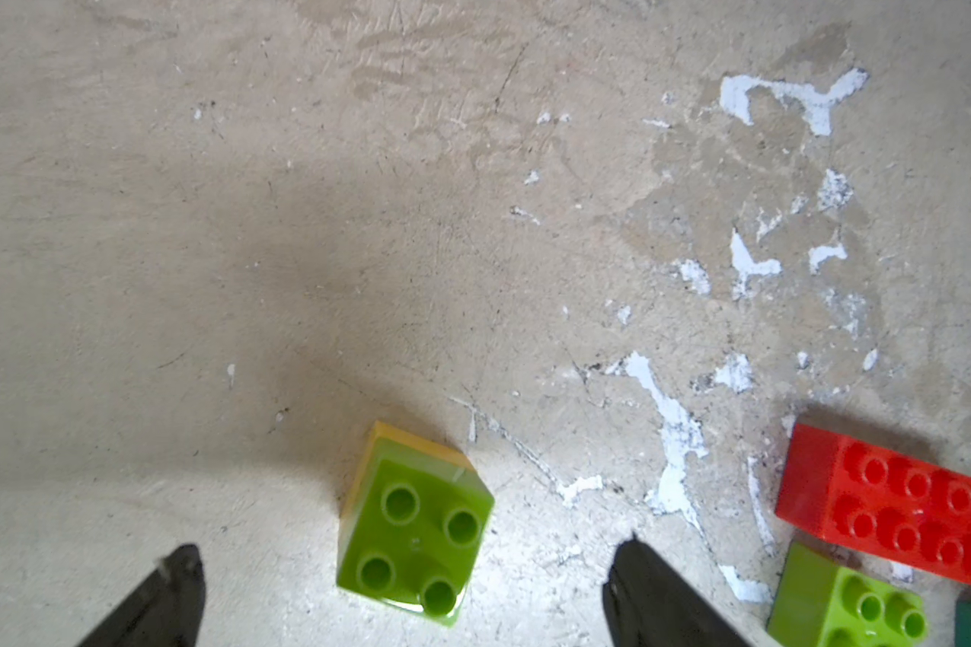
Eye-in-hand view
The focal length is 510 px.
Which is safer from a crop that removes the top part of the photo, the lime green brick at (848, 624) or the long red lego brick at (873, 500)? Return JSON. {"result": "the lime green brick"}
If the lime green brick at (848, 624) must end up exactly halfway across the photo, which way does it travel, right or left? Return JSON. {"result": "left"}
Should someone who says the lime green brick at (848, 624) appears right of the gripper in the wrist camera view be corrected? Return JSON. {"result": "no"}
